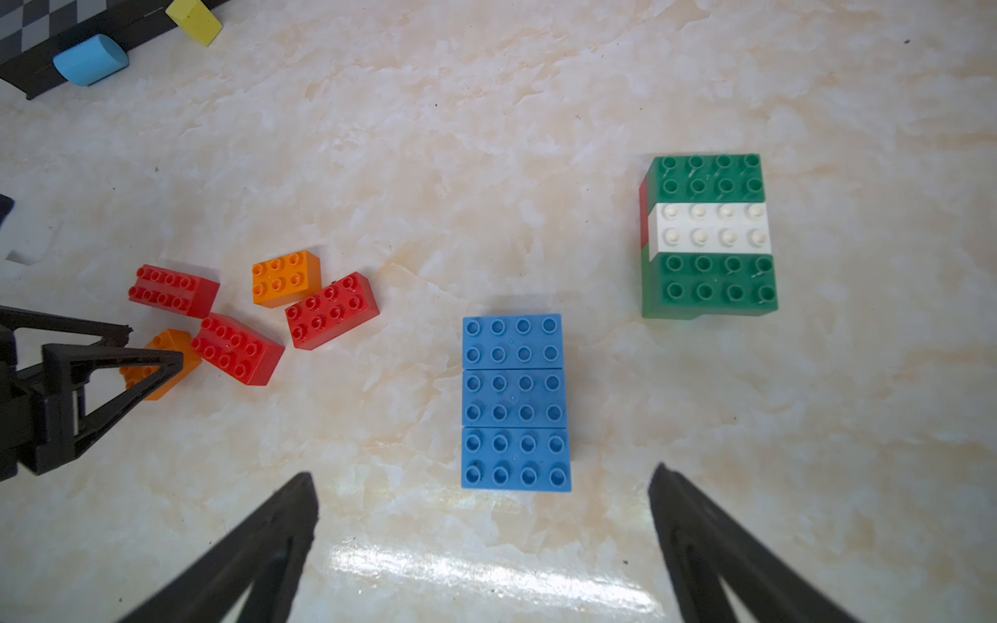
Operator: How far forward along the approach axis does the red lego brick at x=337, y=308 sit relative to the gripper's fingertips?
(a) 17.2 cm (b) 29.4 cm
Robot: a
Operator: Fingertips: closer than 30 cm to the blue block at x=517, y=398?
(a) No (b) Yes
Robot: b
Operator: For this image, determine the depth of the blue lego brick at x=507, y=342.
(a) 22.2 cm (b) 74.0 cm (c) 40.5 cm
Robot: a
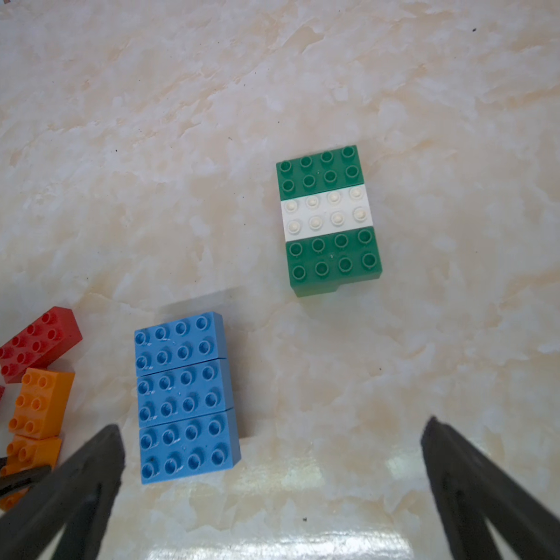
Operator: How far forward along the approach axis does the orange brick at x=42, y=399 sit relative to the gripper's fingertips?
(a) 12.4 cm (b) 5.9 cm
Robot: a
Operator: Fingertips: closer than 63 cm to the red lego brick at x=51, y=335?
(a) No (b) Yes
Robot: b
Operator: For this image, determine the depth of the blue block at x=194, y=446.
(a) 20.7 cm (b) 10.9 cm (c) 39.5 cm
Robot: a
